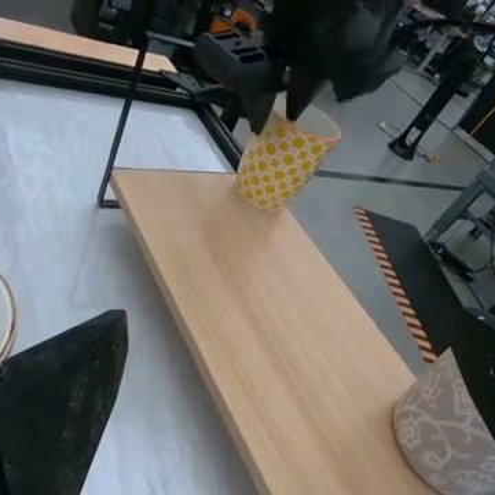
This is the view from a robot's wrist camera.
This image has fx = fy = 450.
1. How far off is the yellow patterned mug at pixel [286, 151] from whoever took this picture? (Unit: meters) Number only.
0.436
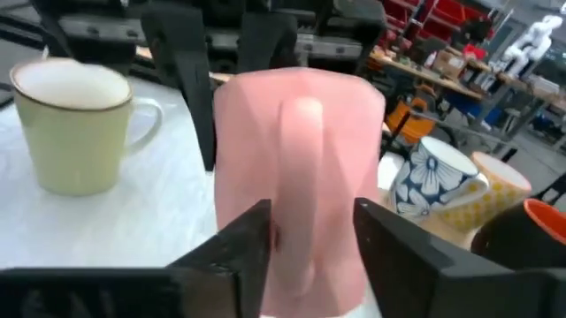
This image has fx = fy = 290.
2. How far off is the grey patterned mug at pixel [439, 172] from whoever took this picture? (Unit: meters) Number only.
0.352
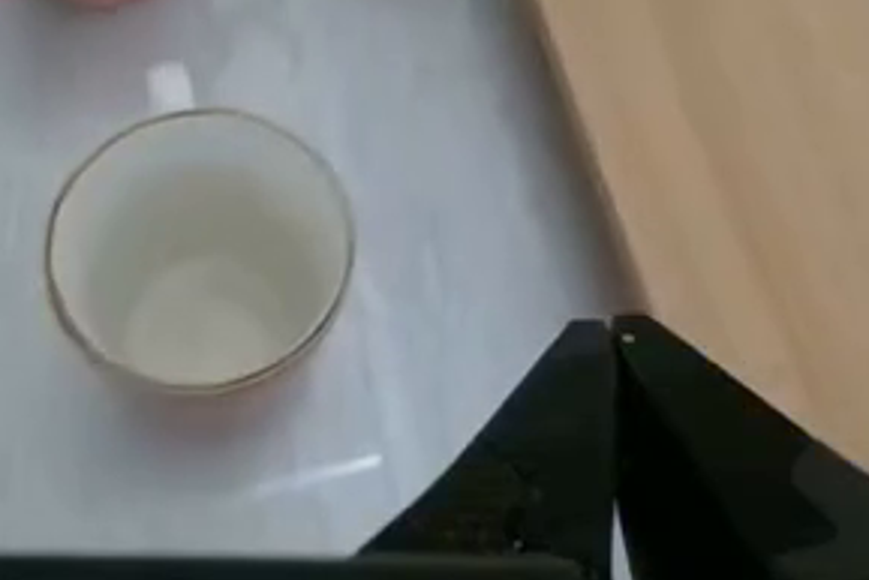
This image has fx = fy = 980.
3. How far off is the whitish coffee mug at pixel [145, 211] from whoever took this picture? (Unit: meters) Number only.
0.317
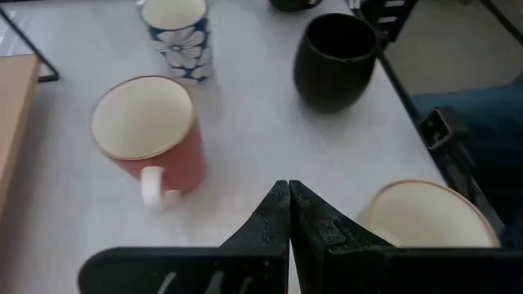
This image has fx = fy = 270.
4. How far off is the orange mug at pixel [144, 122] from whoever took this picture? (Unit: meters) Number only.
0.237
